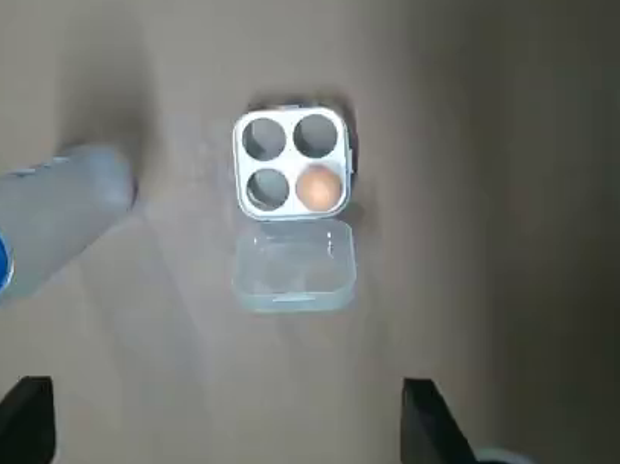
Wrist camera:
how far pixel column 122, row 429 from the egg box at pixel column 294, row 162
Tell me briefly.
About 358 mm, straight-line.

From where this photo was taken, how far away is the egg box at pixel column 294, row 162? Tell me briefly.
Close to 543 mm.

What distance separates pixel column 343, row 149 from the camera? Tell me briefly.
It's about 538 mm away.

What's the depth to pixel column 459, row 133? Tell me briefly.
Estimated at 561 mm.

